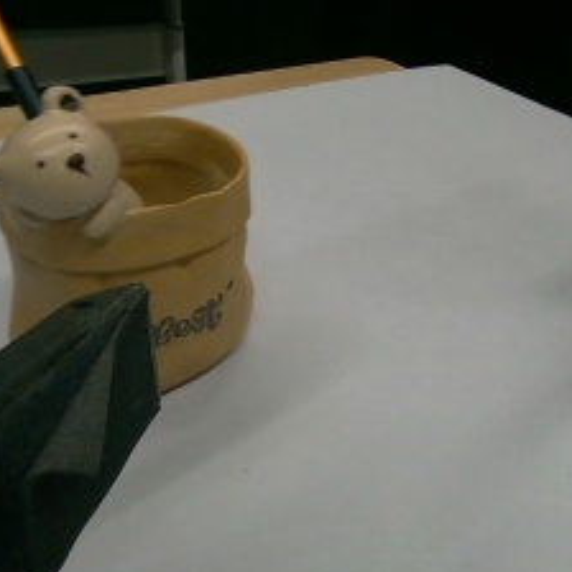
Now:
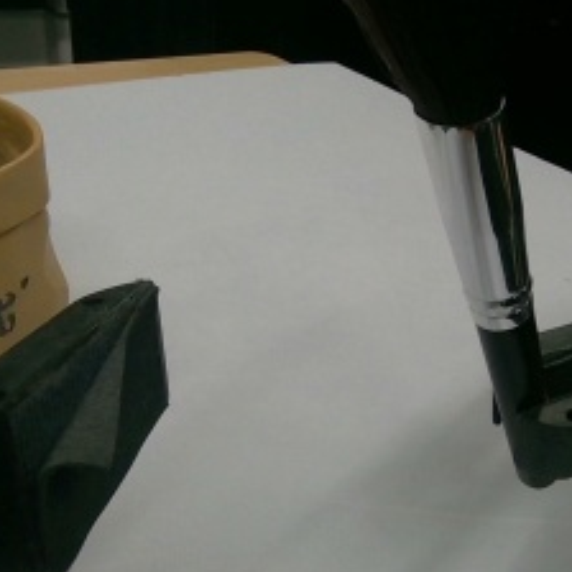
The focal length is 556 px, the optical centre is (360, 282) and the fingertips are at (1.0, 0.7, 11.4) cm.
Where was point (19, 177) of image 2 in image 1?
[233, 196]
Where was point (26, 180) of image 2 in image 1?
[237, 197]
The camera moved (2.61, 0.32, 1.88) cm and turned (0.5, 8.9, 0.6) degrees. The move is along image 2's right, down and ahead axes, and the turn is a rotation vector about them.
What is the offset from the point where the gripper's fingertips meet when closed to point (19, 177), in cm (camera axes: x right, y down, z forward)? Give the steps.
Same point in image 1: (233, 196)
Lens distortion: small
Without the rotation = (233, 196) rotated by (-0.5, -8.9, -0.6) degrees = (137, 199)
Shift in x = 137 − 19 = 118 px
Pixels from centre = 137 − 360 = -223 px
Depth = (focal length × move right − pixels from centre × move ahead) / shift = (556 × 2.61 − (-223) × 1.88) / 118 = (1451.16 − (-419.24)) / 118 = 1870.4 / 118 = 15.9 cm
Right of the camera = (x − centre x) × depth / focal length = (19 − 360) × 15.9 / 556 = -9.8 cm
Down from the camera = (y − centre y) × depth / focal length = (177 − 282) × 15.9 / 556 = -3.0 cm
Offset = (right, down, depth) − fingertips = (-9.8, -3.0, 15.9) − (1.0, 0.7, 11.4) = (-10.8, -3.7, 4.5) cm
Between the fingers? no
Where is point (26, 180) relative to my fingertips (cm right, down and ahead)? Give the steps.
Same point in image 1: (237, 197)
Lens distortion: small
Without the rotation = (237, 197) rotated by (-0.5, -8.9, -0.6) degrees = (142, 200)
Shift in x = 142 − 26 = 116 px
Pixels from centre = 142 − 360 = -218 px
Depth = (focal length × move right − pixels from centre × move ahead) / shift = (556 × 2.61 − (-218) × 1.88) / 116 = (1451.16 − (-409.84)) / 116 = 1861 / 116 = 16.0 cm
Right of the camera = (x − centre x) × depth / focal length = (26 − 360) × 16.0 / 556 = -9.6 cm
Down from the camera = (y − centre y) × depth / focal length = (180 − 282) × 16.0 / 556 = -2.9 cm
Offset = (right, down, depth) − fingertips = (-9.6, -2.9, 16.0) − (1.0, 0.7, 11.4) = (-10.6, -3.6, 4.6) cm
Between the fingers? no
